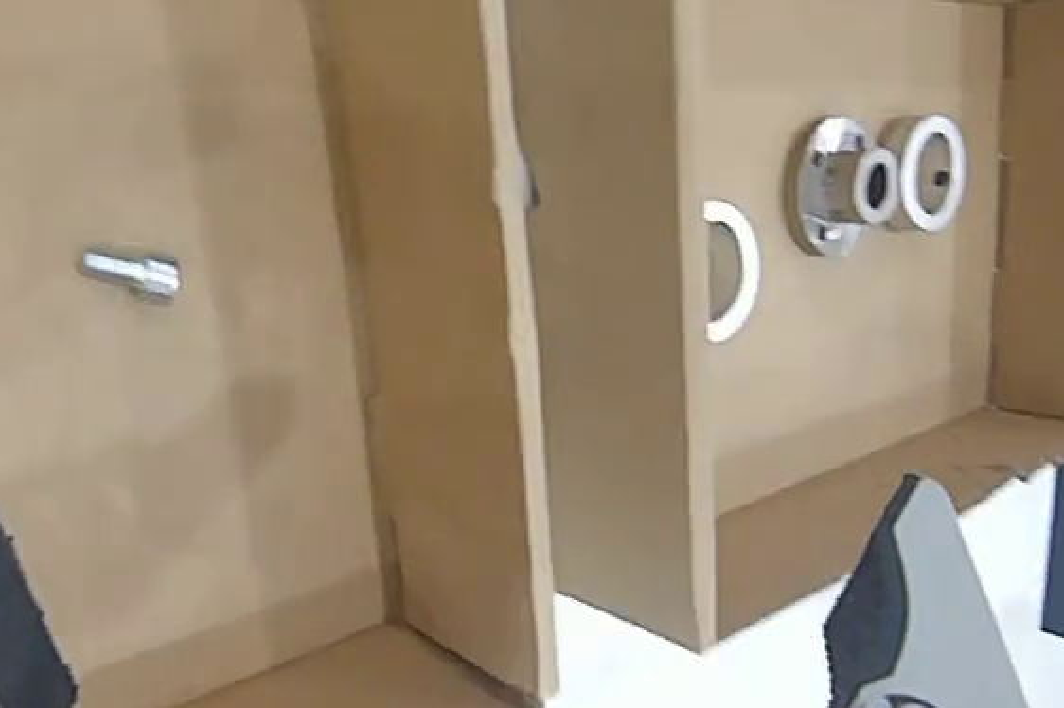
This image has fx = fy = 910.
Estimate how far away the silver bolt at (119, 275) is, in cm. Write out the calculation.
True span ≈ 2.3 cm
Endpoints: (82, 272), (180, 281)
Apparent span = √((180 - 82)² + (281 - 272)²) = 98 px
Distance from the camera = focal length · true span / apparent span = 910 · 2.3 / 98 = 21.4 cm
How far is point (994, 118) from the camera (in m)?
0.441
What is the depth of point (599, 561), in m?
0.295
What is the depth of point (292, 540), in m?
0.259
